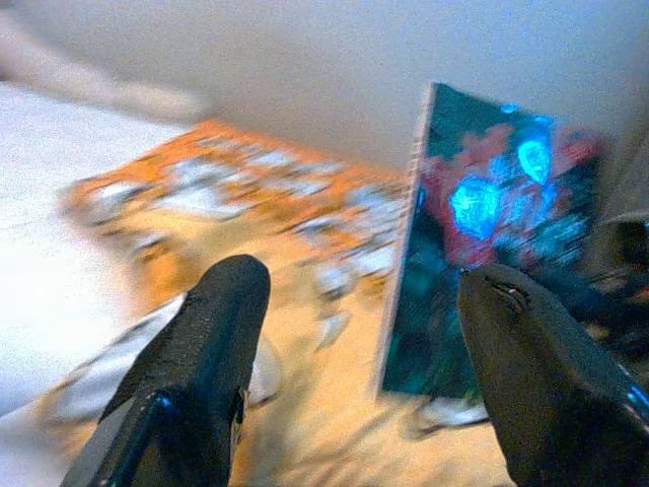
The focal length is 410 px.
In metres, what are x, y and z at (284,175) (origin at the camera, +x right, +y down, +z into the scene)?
(-0.140, -0.203, 1.189)

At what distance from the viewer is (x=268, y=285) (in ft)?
0.338

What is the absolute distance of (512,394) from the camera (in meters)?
0.077

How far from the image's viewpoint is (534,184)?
247 mm

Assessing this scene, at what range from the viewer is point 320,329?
597 mm

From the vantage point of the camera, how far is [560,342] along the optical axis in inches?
2.67

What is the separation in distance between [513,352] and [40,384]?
1.629 ft

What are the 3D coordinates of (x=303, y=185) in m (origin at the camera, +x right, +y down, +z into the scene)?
(-0.083, -0.169, 1.157)

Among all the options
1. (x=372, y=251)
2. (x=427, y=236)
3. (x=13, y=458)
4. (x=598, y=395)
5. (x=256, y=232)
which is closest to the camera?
(x=598, y=395)

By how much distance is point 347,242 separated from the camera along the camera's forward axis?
0.897 meters

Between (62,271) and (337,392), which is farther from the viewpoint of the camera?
(62,271)

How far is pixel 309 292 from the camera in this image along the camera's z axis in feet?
2.111

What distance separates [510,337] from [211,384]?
55 millimetres

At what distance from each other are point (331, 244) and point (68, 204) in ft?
1.562

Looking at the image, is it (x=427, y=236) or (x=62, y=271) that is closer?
(x=427, y=236)

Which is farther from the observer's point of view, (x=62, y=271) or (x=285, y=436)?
(x=62, y=271)

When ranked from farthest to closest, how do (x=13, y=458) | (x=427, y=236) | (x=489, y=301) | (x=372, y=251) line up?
(x=372, y=251) > (x=13, y=458) > (x=427, y=236) > (x=489, y=301)

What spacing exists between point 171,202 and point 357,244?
40.6 centimetres

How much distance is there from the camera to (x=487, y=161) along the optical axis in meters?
0.242

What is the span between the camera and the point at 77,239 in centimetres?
65.1

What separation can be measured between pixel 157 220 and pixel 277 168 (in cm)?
69.3

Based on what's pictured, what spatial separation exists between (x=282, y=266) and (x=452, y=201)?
1.396 ft

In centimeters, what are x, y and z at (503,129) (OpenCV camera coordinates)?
(10.1, -6.9, 24.5)
